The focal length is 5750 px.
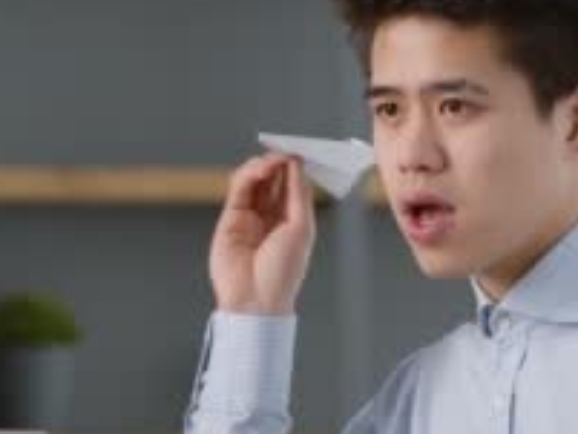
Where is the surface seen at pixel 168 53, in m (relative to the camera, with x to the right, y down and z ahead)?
(-0.18, -0.25, 8.72)

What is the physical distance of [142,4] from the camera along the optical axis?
344 inches

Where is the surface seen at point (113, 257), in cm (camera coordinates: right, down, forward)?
(-27, 6, 869)

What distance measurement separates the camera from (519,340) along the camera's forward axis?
15.4 feet

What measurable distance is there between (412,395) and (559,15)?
1.28ft

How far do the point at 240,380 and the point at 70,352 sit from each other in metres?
3.70

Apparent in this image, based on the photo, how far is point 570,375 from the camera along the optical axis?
15.0ft

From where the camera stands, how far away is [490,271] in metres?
4.73

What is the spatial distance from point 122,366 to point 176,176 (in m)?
0.48

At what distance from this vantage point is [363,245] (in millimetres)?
8359

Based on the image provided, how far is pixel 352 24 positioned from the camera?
4802mm

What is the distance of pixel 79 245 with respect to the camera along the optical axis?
28.4 feet

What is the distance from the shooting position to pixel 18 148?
8665 mm

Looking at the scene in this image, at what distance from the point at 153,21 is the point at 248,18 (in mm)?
150

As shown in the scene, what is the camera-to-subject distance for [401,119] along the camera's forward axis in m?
4.62

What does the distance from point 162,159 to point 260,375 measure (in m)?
3.90

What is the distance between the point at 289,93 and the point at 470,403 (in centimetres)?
402

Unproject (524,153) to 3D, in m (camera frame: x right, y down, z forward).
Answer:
(0.19, -0.05, 4.64)
